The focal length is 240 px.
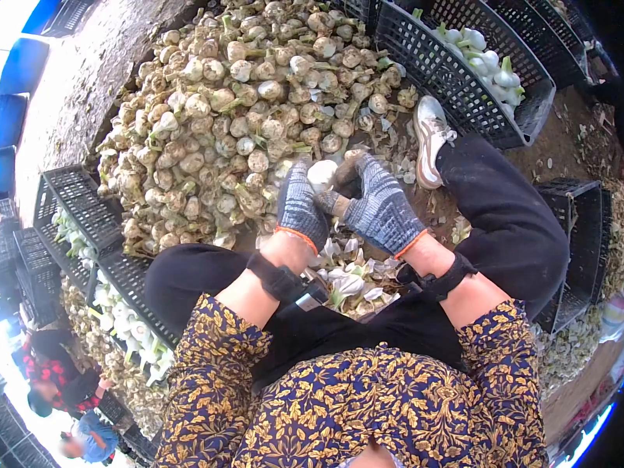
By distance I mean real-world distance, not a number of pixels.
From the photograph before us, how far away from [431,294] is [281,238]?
186 millimetres

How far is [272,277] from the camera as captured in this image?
0.257 metres

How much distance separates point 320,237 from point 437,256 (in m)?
0.137

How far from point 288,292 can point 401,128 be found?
0.532 m

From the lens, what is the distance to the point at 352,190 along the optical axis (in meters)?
0.297

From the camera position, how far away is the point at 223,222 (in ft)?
2.034

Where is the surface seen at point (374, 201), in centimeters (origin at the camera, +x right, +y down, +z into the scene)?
(6.6, -3.4, 24.8)

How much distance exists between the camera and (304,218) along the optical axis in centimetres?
26.2

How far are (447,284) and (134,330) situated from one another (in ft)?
2.532

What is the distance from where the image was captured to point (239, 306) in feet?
0.818

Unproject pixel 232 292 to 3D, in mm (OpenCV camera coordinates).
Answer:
(-90, 67, 259)

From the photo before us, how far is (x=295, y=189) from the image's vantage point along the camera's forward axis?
0.877ft

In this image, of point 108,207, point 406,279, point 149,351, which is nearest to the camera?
point 406,279

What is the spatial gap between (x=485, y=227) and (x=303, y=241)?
0.917 ft

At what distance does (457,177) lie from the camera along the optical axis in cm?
39.3

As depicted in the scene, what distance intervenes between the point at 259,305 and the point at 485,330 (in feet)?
0.863

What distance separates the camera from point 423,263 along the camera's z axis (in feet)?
0.785

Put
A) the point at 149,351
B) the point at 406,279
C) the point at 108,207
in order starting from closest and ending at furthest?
the point at 406,279
the point at 149,351
the point at 108,207

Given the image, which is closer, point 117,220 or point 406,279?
point 406,279

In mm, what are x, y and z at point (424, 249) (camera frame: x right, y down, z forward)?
(119, 16, 234)

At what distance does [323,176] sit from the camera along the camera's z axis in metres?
0.287

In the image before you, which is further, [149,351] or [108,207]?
[108,207]
